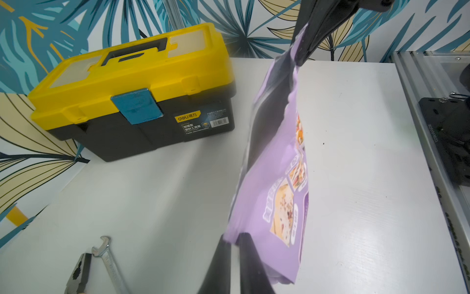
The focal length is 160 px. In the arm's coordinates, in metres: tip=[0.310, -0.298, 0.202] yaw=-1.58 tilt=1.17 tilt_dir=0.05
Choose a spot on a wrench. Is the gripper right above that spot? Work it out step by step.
Wrench: pixel (101, 252)
Going straight down, the gripper lands at: (235, 239)
Error right in the image ≈ -0.256 m
Error up in the image ≈ 0.028 m (measured parallel to the ground, though from here the point appears below the landing spot)
Image right, in the arm's axes = (cos(yaw), sin(yaw)) = (cos(-1.58), sin(-1.58)) = (-0.009, -1.000)
Image up, in the arm's axes = (-sin(yaw), cos(yaw)) = (1.000, -0.009)
Move = error right · image right + error up · image up = -0.256 · (-0.009, -1.000) + 0.028 · (1.000, -0.009) = (0.030, 0.256) m
New position = tip + move = (0.310, -0.298) + (0.030, 0.256) = (0.340, -0.042) m
Distance to move = √(0.030² + 0.256²) = 0.258 m
Lined up (within 0.02 m)? 0.258 ≥ 0.02, so no
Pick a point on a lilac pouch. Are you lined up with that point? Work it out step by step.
Lilac pouch: pixel (270, 204)
Going straight down, the gripper lands at: (235, 239)
Error right in the image ≈ 0.023 m
Error up in the image ≈ 0.020 m
Image right, in the arm's axes = (cos(yaw), sin(yaw)) = (cos(-1.58), sin(-1.58)) = (-0.009, -1.000)
Image up, in the arm's axes = (-sin(yaw), cos(yaw)) = (1.000, -0.009)
Move = error right · image right + error up · image up = 0.023 · (-0.009, -1.000) + 0.020 · (1.000, -0.009) = (0.020, -0.023) m
New position = tip + move = (0.310, -0.298) + (0.020, -0.023) = (0.330, -0.321) m
Distance to move = √(0.020² + (-0.023)²) = 0.030 m
Lined up (within 0.02 m)? 0.030 ≥ 0.02, so no
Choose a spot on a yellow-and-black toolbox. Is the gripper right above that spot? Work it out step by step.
Yellow-and-black toolbox: pixel (139, 96)
Going straight down, the gripper lands at: (235, 239)
Error right in the image ≈ -0.171 m
Error up in the image ≈ 0.220 m
Image right, in the arm's axes = (cos(yaw), sin(yaw)) = (cos(-1.58), sin(-1.58)) = (-0.009, -1.000)
Image up, in the arm's axes = (-sin(yaw), cos(yaw)) = (1.000, -0.009)
Move = error right · image right + error up · image up = -0.171 · (-0.009, -1.000) + 0.220 · (1.000, -0.009) = (0.222, 0.169) m
New position = tip + move = (0.310, -0.298) + (0.222, 0.169) = (0.532, -0.129) m
Distance to move = √(0.222² + 0.169²) = 0.279 m
Lined up (within 0.02 m)? 0.279 ≥ 0.02, so no
